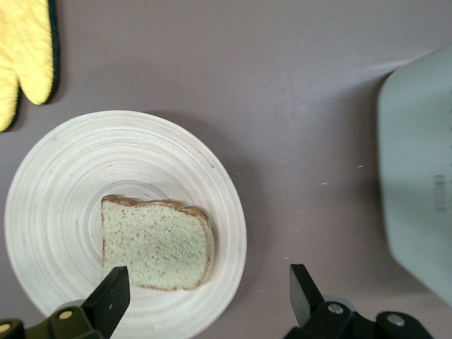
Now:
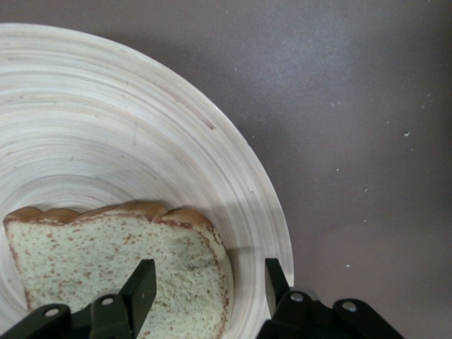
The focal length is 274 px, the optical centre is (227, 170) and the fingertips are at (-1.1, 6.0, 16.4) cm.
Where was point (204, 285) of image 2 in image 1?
[198, 248]
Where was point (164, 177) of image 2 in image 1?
[186, 188]
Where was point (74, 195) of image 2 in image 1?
[136, 192]
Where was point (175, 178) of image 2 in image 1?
[191, 190]
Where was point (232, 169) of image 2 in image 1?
[220, 189]
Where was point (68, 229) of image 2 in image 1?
[132, 209]
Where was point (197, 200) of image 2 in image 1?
[201, 202]
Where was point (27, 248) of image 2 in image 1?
[110, 216]
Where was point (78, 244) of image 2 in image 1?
[136, 217]
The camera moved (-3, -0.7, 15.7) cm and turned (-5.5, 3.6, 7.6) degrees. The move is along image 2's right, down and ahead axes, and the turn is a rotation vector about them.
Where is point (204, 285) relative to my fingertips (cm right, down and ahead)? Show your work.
Match in image 1: (198, 248)
Lens distortion: small
Without the rotation = (198, 248) rotated by (5.5, -3.6, -7.6) degrees = (190, 225)
Parallax in y = 225 − 285 = -60 px
Pixels from centre = 225 − 170 = 55 px
Depth = (focal length × move down − pixels from centre × move ahead) / parallax = (274 × (-0.7) − 55 × 15.7) / (-60) = (-191.8 − 863.5) / (-60) = -1055.3 / (-60) = 17.6 cm
Right of the camera = (x − centre x) × depth / focal length = (204 − 227) × 17.6 / 274 = -1.5 cm
Down from the camera = (y − centre y) × depth / focal length = (285 − 170) × 17.6 / 274 = 7.4 cm
Offset = (right, down, depth) − fingertips = (-1.5, 7.4, 17.6) − (-1.1, 6.0, 16.4) = (-0.4, 1.4, 1.2) cm
Is that point where the fingertips would close? maybe
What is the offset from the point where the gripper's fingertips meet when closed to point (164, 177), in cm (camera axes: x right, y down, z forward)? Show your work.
Match in image 1: (186, 188)
Lens distortion: small
Without the rotation = (186, 188) rotated by (5.5, -3.6, -7.6) degrees = (169, 168)
Parallax in y = 168 − 177 = -9 px, too small to triangulate
Depth by eye ≈ 17.5 cm
Right of the camera = (x − centre x) × depth / focal length = (164 − 227) × 17.5 / 274 = -4.0 cm
Down from the camera = (y − centre y) × depth / focal length = (177 − 170) × 17.5 / 274 = 0.4 cm
Offset = (right, down, depth) − fingertips = (-4.0, 0.4, 17.5) − (-1.1, 6.0, 16.4) = (-2.9, -5.6, 1.1) cm
Is that point where the fingertips would close? no
